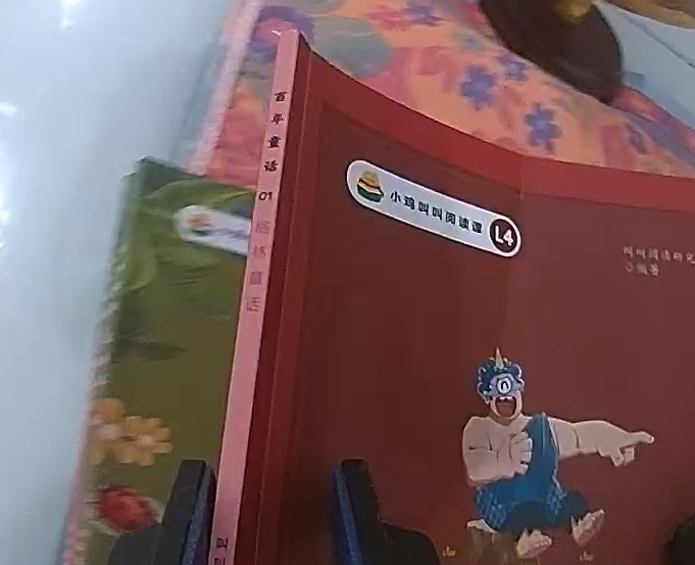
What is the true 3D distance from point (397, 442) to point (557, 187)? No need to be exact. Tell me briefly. My estimate is 4 inches.
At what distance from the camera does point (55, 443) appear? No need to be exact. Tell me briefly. Roughly 8 inches from the viewpoint.
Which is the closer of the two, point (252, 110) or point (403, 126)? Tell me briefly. Point (403, 126) sits closer.
